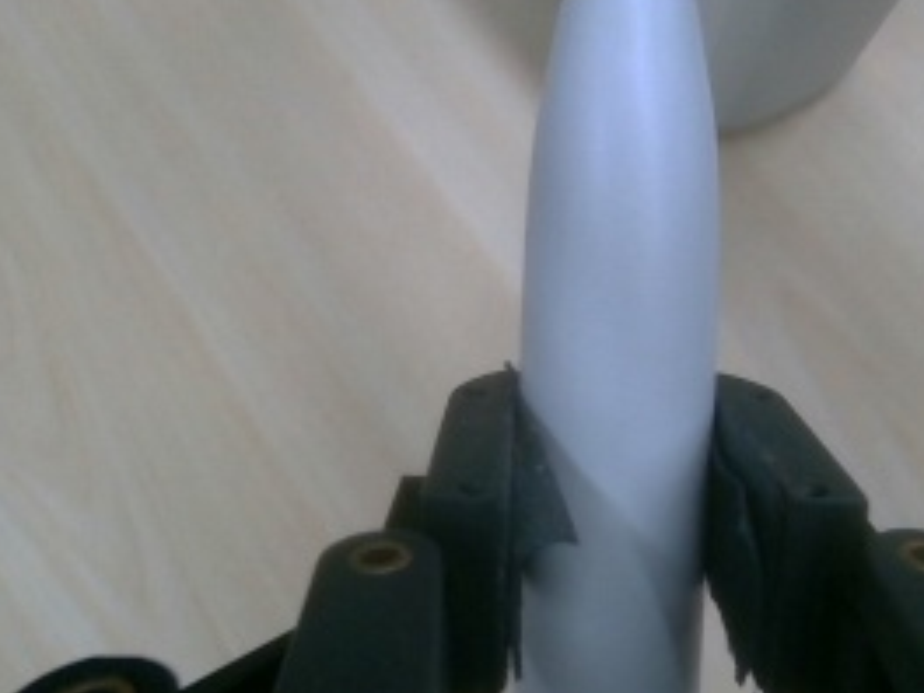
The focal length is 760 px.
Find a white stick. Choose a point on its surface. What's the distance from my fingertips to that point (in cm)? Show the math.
Where the fingertips would meet: pixel (597, 425), depth ≈ 11.2 cm
White stick: pixel (624, 183), depth ≈ 8.7 cm
Ahead = object depth − fingertip depth = 8.7 − 11.2 = -2.5 cm
Right of the fingertips ≈ 0.1 cm
Down from the fingertips ≈ -2.9 cm
Total distance = √(ahead² + right² + down²) = √((-2.5)² + 0.1² + (-2.9)²) = 3.8 cm
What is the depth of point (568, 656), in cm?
8.7
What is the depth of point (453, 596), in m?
0.071
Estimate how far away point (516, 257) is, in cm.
22.6
